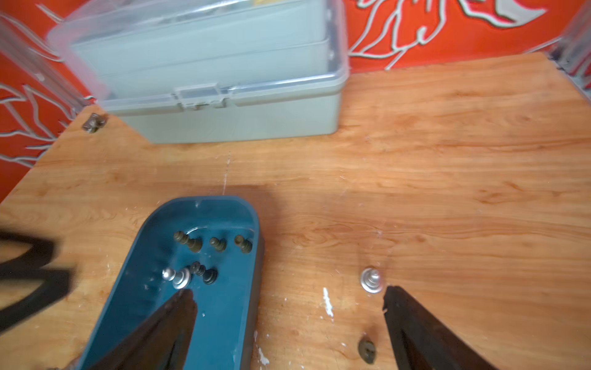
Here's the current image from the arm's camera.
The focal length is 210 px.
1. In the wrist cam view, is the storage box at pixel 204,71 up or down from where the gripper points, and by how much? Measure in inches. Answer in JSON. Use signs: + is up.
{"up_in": 3.4}
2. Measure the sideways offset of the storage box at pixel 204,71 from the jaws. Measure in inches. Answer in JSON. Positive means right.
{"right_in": -5.0}
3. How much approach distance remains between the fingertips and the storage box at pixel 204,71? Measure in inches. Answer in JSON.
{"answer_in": 10.8}
